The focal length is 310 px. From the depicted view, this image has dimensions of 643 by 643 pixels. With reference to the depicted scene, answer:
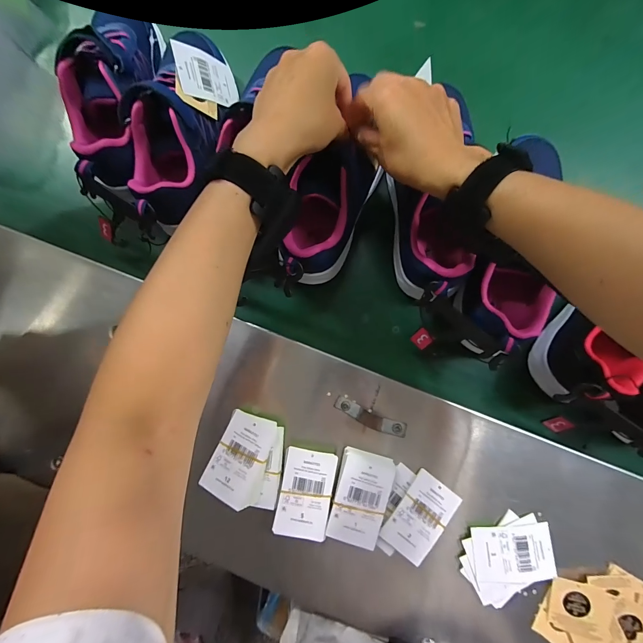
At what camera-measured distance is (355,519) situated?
0.970 feet

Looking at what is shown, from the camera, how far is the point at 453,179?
220mm

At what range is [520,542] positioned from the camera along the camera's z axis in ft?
0.989

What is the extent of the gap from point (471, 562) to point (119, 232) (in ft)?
1.630

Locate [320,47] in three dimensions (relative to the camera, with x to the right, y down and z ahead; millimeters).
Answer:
(-1, -201, 226)

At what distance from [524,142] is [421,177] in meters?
0.181

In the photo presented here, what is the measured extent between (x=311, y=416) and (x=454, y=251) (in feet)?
1.037

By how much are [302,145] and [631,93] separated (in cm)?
48.5

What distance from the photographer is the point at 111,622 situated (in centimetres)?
11.6

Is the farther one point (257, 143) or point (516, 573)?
point (516, 573)

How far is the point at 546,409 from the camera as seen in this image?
1.107 ft

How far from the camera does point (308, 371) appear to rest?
1.596ft

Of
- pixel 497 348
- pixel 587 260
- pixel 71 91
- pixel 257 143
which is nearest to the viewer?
pixel 587 260

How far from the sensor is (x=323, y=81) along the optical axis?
22.0 centimetres

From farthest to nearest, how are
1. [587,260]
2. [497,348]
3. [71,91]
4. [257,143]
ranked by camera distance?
[71,91], [497,348], [257,143], [587,260]

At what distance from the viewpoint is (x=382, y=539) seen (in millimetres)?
304

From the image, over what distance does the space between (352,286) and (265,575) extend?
32.8cm

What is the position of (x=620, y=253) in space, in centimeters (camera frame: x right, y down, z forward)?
(15.2, -3.4, 15.7)

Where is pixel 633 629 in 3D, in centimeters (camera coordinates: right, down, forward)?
(29.0, 28.5, 28.6)

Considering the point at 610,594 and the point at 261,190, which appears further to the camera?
the point at 610,594

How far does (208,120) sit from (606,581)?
24.46 inches

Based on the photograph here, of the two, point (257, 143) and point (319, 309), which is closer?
point (257, 143)

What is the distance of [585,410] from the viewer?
1.040 ft
